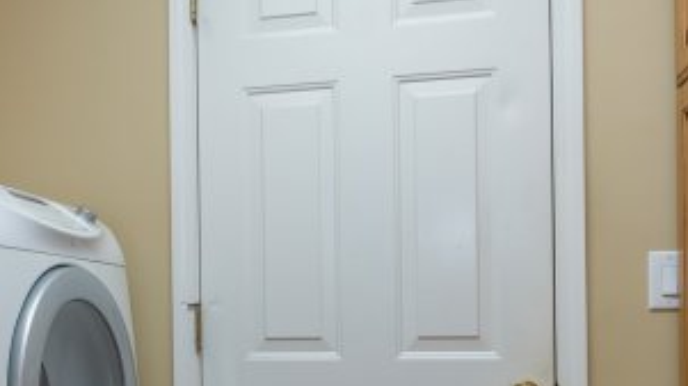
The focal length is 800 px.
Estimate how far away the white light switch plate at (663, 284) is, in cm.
172.8
